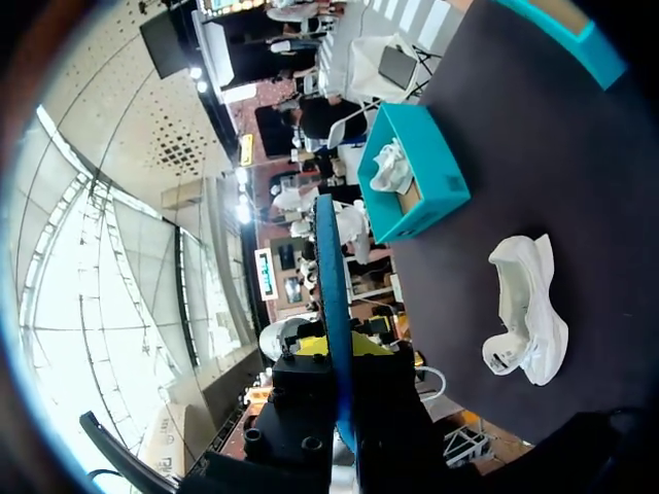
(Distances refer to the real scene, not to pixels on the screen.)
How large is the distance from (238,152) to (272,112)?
1549 mm

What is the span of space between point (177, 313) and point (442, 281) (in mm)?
6127

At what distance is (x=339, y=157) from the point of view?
470.9cm

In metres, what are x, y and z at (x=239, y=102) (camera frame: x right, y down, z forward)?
(-3.269, -4.692, 4.941)

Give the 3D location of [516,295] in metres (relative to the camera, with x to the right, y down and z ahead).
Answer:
(0.299, 0.074, 0.285)

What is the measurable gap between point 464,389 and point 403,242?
616mm

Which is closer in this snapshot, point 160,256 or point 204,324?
point 160,256

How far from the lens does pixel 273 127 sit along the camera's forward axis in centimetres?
535.9

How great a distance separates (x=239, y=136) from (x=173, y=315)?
5444 millimetres

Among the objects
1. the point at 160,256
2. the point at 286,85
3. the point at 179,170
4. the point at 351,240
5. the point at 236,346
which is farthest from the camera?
the point at 236,346

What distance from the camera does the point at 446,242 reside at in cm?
57.2

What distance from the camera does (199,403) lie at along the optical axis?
336.1 centimetres

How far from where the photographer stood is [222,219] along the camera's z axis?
6.04 m

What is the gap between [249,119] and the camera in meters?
5.36

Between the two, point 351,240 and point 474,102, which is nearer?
point 474,102

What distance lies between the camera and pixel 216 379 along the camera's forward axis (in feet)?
14.31

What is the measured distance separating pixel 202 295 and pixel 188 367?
2.21 meters

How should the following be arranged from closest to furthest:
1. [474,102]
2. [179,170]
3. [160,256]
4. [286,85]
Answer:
[474,102]
[160,256]
[179,170]
[286,85]

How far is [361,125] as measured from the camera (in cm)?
185.8

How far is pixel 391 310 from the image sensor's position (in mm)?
2401

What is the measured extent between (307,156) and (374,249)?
11.634 ft

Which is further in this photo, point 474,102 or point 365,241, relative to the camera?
point 365,241

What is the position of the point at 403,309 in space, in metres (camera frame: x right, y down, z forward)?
(0.649, 0.622, 2.297)
